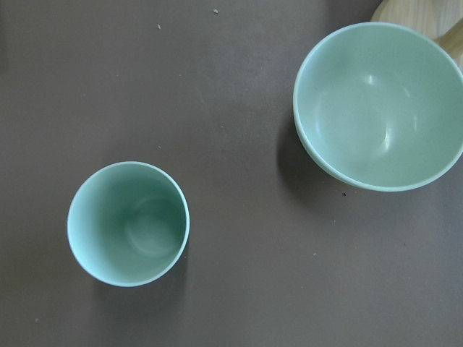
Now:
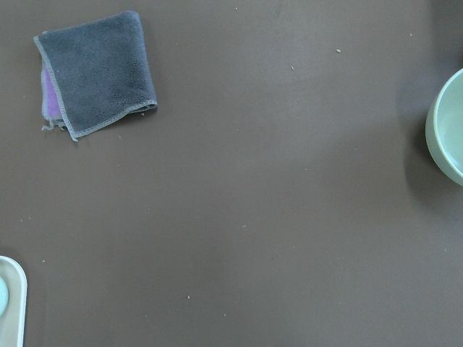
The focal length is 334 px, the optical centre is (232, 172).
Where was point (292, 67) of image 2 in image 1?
[159, 26]
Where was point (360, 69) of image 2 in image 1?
[239, 34]
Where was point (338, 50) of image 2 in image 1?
[216, 10]
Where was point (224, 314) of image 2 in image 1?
[35, 318]
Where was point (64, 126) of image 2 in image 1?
out of view
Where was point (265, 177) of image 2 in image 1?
[110, 152]
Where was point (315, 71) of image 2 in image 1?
[185, 33]
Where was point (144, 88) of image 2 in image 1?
out of view
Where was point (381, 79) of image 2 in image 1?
[262, 48]
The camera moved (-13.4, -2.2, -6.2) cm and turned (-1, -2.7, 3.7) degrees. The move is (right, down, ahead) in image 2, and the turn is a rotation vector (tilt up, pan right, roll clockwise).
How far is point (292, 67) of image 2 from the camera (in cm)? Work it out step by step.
Match in image 1: (159, 26)
Lens distortion: small
Corrected for the turn = (159, 26) rotated by (1, 2.7, -3.7) degrees = (165, 25)
Parallax in x = 165 - 292 = -127 px
Pixels from centre = 165 - 232 = -67 px
Depth = (focal length · move right - pixels from centre · move ahead) / parallax = (334 · (-13.4) - (-67) · (-6.2)) / (-127) = (-4475.6 - 415.4) / (-127) = -4891 / (-127) = 38.5 cm
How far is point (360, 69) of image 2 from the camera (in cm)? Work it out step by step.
Match in image 1: (239, 34)
Lens distortion: small
Corrected for the turn = (239, 34) rotated by (1, 2.7, -3.7) degrees = (246, 26)
Parallax in x = 246 - 360 = -114 px
Pixels from centre = 246 - 232 = 14 px
Depth = (focal length · move right - pixels from centre · move ahead) / parallax = (334 · (-13.4) - 14 · (-6.2)) / (-114) = (-4475.6 - (-86.8)) / (-114) = -4388.8 / (-114) = 38.5 cm
